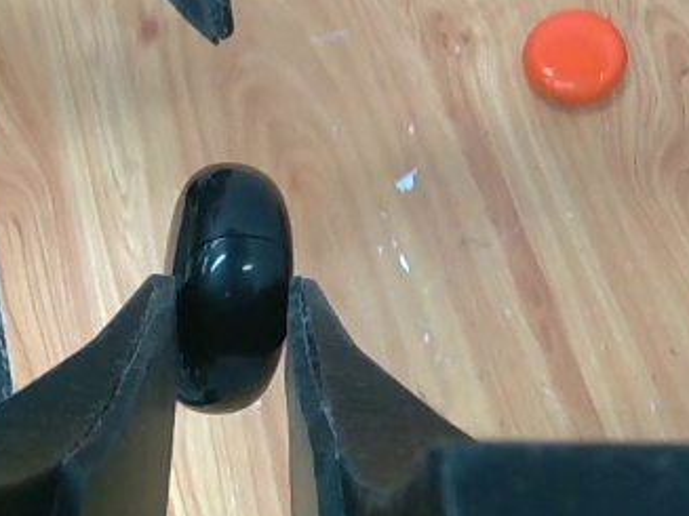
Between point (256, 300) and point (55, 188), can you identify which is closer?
point (256, 300)

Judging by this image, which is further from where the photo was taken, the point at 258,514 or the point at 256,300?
the point at 258,514

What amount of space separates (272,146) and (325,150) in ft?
0.093

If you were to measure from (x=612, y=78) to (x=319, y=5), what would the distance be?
0.159 meters

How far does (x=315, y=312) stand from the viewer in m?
0.126

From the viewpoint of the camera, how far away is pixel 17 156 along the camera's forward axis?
0.445 m

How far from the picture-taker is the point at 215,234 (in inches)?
5.72

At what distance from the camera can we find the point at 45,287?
427 millimetres

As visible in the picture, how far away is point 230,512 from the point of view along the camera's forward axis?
394mm

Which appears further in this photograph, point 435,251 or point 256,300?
point 435,251

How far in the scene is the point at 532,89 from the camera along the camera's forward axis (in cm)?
42.4

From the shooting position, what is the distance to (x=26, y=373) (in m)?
0.418

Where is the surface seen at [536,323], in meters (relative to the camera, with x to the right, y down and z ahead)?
(0.090, 0.030, 0.400)

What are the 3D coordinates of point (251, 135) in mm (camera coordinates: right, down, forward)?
(-50, -66, 435)

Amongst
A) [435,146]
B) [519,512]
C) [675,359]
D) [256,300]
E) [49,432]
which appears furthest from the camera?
[435,146]

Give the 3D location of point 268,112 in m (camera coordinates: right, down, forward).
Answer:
(-0.041, -0.079, 0.437)

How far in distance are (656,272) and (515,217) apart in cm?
6.9

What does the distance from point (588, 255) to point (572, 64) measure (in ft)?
0.307

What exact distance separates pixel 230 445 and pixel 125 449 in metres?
0.318

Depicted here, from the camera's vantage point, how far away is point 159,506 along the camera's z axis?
12.3 cm

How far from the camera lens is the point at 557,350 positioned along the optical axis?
1.302ft

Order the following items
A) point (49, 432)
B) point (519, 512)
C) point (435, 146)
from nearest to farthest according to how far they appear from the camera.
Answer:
1. point (519, 512)
2. point (49, 432)
3. point (435, 146)

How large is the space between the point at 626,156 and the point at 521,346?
0.108m
